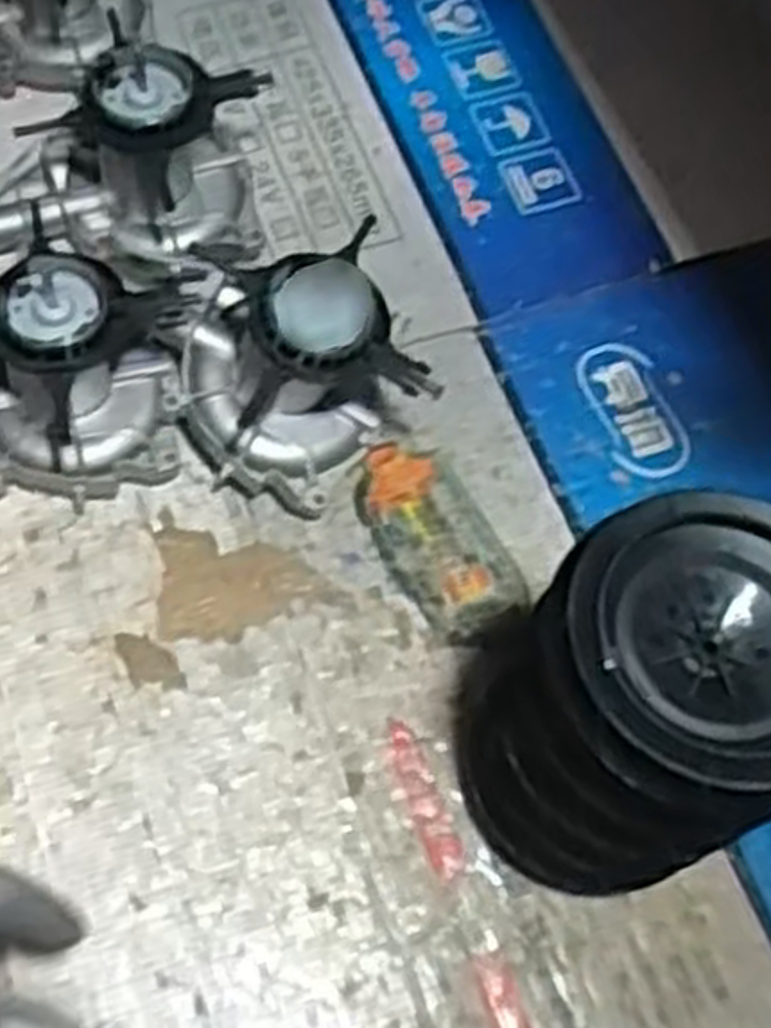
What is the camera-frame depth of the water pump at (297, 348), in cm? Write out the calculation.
Edge pixels: (312, 252), (312, 519)
True size across the line of sight ≈ 13.0 cm
Size in pixels = 519 - 252 = 267 px
Focal length ≈ 1290 px
Distance from the camera = focal length · true size / size in pixels = 1290 · 13.0 / 267 = 62.8 cm
